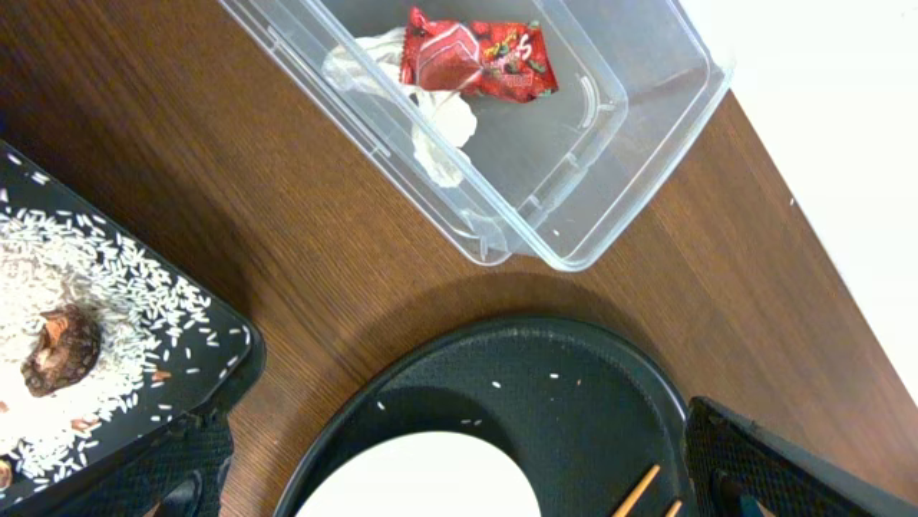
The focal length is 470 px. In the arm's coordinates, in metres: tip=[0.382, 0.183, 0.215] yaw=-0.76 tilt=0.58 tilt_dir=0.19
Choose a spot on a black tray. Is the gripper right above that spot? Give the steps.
Black tray: at (129, 480)
Where the gripper would land: (337, 312)
Offset right in the picture ≈ -0.054 m
Offset up in the picture ≈ 0.001 m
Picture right, in the arm's axes = (cos(yaw), sin(yaw)) = (cos(-0.76), sin(-0.76)) = (0.725, -0.689)
Picture up, in the arm's axes = (-sin(yaw), cos(yaw)) = (0.689, 0.725)
Move = offset right × picture right + offset up × picture up = -0.054 × (0.725, -0.689) + 0.001 × (0.689, 0.725) = (-0.038, 0.038) m
Goal = tip + move = (0.382, 0.183) + (-0.038, 0.038) = (0.344, 0.221) m
Length of the move = √((-0.038)² + 0.038²) = 0.054 m
Lined up (within 0.02 m)? 0.054 ≥ 0.02, so no
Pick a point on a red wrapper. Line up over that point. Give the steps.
Red wrapper: at (482, 58)
Where the gripper would land: (337, 312)
Offset right in the picture ≈ 0.086 m
Offset up in the picture ≈ 0.169 m
Picture right, in the arm's axes = (cos(yaw), sin(yaw)) = (cos(-0.76), sin(-0.76)) = (0.725, -0.689)
Picture up, in the arm's axes = (-sin(yaw), cos(yaw)) = (0.689, 0.725)
Move = offset right × picture right + offset up × picture up = 0.086 × (0.725, -0.689) + 0.169 × (0.689, 0.725) = (0.179, 0.063) m
Goal = tip + move = (0.382, 0.183) + (0.179, 0.063) = (0.561, 0.246) m
Length of the move = √(0.179² + 0.063²) = 0.190 m
Lined up to begin with (within 0.02 m)? 0.190 ≥ 0.02, so no
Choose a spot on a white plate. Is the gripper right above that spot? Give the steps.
White plate: at (441, 474)
Where the gripper would land: (337, 312)
Offset right in the picture ≈ 0.071 m
Offset up in the picture ≈ -0.115 m
Picture right, in the arm's axes = (cos(yaw), sin(yaw)) = (cos(-0.76), sin(-0.76)) = (0.725, -0.689)
Picture up, in the arm's axes = (-sin(yaw), cos(yaw)) = (0.689, 0.725)
Move = offset right × picture right + offset up × picture up = 0.071 × (0.725, -0.689) + (-0.115) × (0.689, 0.725) = (-0.028, -0.132) m
Goal = tip + move = (0.382, 0.183) + (-0.028, -0.132) = (0.354, 0.051) m
Length of the move = √((-0.028)² + (-0.132)²) = 0.135 m
Lined up (within 0.02 m)? 0.135 ≥ 0.02, so no
